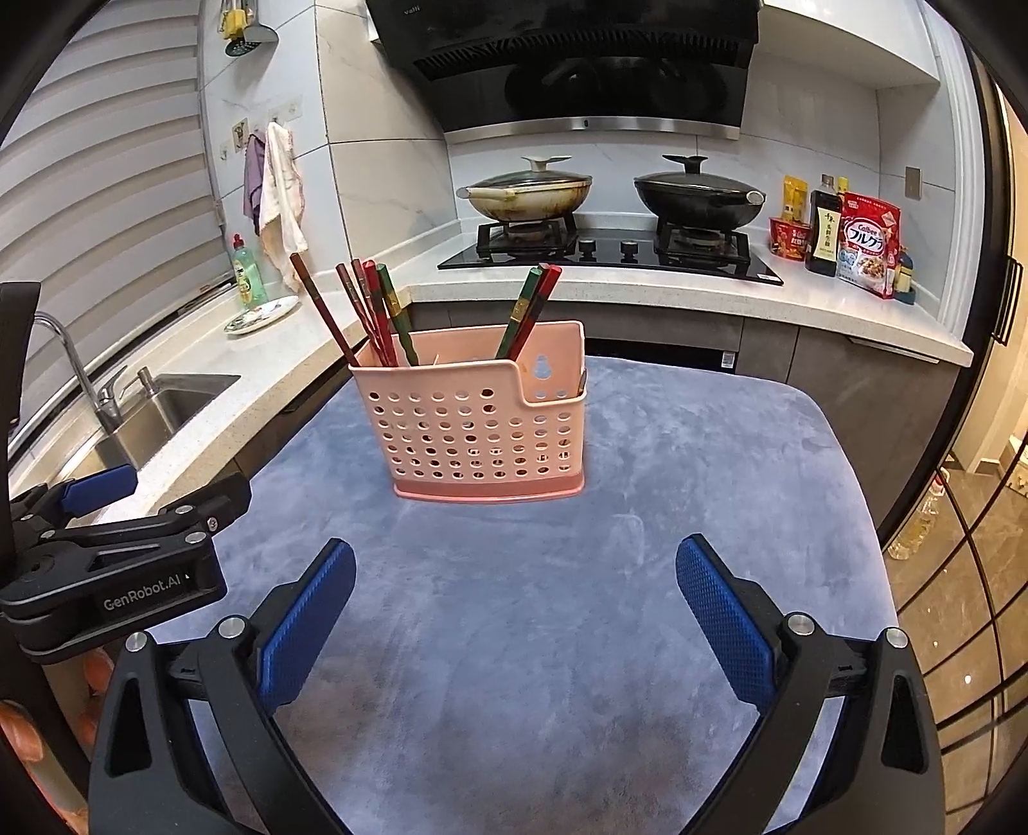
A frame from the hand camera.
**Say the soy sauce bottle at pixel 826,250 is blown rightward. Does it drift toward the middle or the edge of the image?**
the edge

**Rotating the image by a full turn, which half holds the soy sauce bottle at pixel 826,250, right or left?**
right

